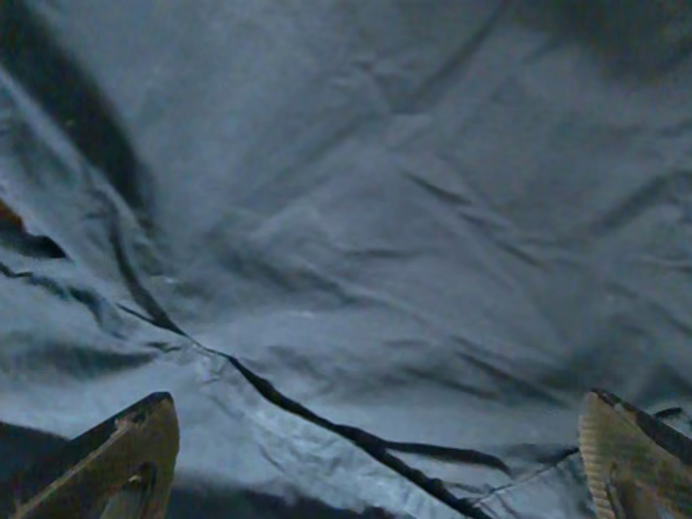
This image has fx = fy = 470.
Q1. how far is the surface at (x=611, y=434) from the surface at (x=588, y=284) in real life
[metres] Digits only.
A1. 0.14

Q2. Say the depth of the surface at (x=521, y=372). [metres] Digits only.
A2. 0.21

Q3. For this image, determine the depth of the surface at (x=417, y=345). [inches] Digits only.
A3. 9

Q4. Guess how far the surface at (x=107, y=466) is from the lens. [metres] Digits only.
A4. 0.07

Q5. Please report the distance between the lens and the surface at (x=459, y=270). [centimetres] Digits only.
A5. 21

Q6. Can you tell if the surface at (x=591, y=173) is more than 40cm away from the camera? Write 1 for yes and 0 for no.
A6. 0

